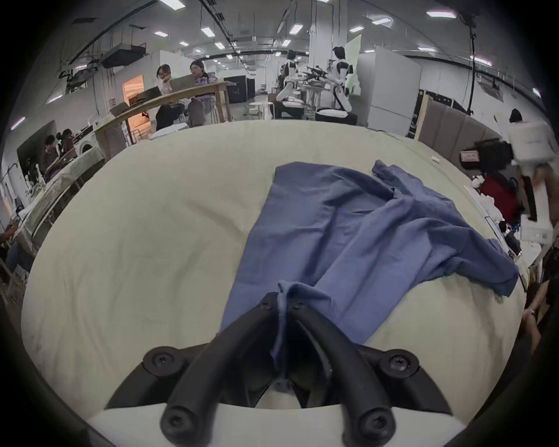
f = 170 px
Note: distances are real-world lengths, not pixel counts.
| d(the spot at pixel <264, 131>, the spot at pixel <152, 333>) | 26 inches |
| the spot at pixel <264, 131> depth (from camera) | 22 inches |
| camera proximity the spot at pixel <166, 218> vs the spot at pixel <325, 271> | the spot at pixel <325, 271> |
